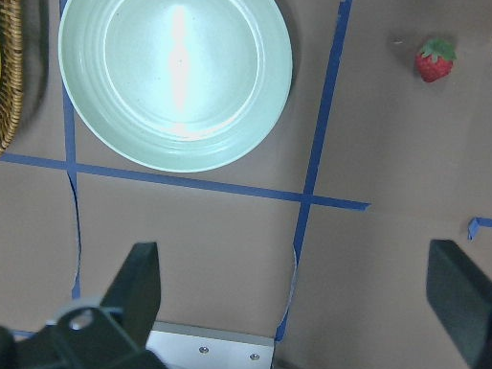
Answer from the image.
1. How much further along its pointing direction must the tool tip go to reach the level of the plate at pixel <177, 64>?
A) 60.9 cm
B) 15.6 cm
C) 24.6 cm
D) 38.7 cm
C
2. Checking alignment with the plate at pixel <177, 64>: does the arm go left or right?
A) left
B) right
A
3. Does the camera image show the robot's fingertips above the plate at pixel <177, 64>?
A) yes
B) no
B
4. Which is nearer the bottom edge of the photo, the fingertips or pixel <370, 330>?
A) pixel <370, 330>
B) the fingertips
A
